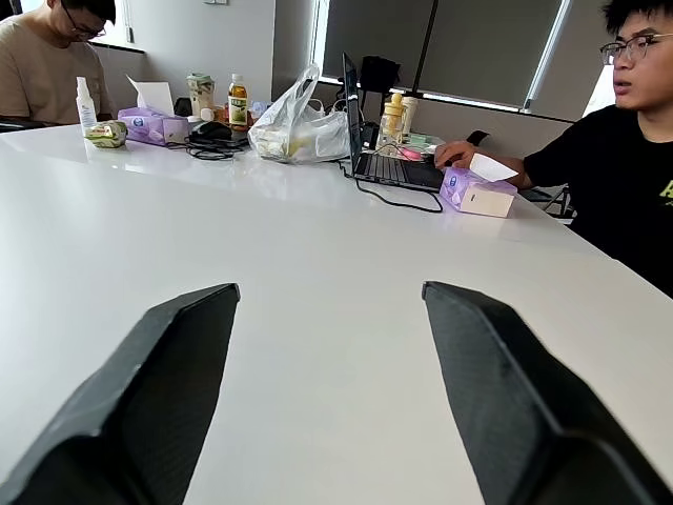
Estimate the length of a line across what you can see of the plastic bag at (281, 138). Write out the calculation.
Actual size ~ 19.3 cm
Endpoints: (257, 153), (323, 114)
Apparent size = sqrt((323 - 257)**2 + (153 - 114)**2) = 77 px
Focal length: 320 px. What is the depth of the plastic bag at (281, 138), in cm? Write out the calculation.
Distance from the camera = focal length * actual size / apparent size = 320 * 19.3 / 77 = 80.2 cm
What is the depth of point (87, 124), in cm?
74.9
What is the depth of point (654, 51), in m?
0.58
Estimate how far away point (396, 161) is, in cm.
94.8
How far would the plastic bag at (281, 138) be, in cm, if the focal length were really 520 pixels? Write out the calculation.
Distance from the camera = focal length * actual size / apparent size = 520 * 19.3 / 77 = 130.3 cm
